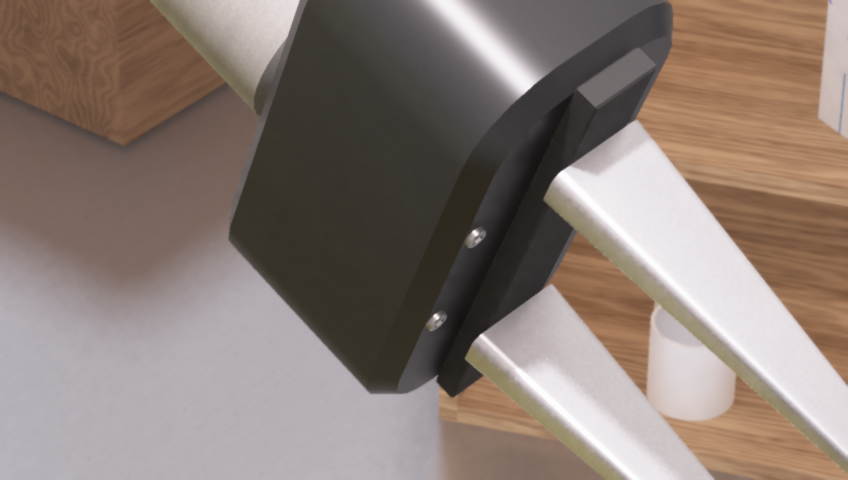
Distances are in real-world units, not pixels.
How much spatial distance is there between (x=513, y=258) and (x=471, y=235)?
0.080 ft

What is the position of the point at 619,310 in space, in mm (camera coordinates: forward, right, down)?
(2719, 172, 62)

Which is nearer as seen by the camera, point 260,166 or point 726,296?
point 726,296

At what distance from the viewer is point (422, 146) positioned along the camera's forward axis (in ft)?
1.986

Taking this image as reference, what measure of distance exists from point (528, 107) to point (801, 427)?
0.082 meters

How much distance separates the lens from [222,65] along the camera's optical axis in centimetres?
65.6

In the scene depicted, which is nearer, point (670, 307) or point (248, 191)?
point (670, 307)

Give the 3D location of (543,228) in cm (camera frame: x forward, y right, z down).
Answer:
(63.4, 2.5, -0.2)

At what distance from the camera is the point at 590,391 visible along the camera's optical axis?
0.663 meters

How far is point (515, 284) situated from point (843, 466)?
89mm

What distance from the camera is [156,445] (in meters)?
2.584

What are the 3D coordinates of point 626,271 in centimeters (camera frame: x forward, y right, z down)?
(61.1, 4.0, 0.6)

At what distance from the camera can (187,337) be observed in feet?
8.893

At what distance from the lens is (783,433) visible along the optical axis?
2575 millimetres

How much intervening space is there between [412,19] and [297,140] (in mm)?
53

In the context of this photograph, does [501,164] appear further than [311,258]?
No

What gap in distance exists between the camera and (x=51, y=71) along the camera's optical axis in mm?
2979

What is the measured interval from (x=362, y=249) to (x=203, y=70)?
7.851ft

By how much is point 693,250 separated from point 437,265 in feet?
0.178

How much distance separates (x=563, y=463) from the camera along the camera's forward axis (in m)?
2.566

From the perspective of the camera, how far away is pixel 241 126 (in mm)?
2999
